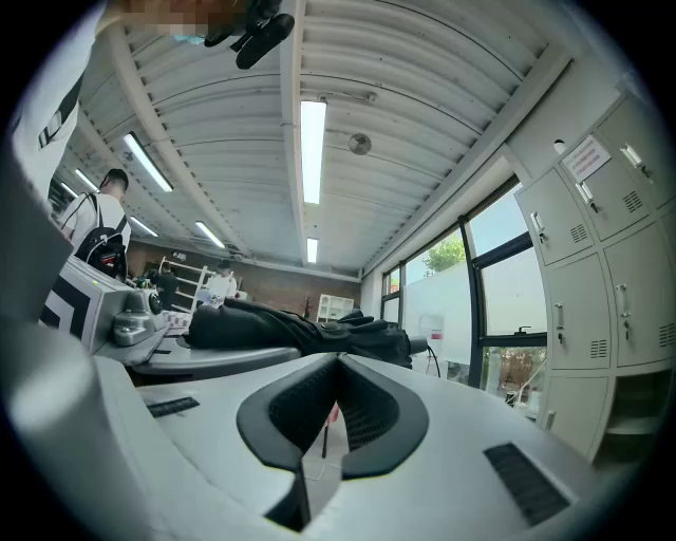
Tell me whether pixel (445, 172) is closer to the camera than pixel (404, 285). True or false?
true
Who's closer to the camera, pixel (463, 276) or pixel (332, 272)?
pixel (463, 276)
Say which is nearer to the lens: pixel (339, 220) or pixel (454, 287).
pixel (454, 287)
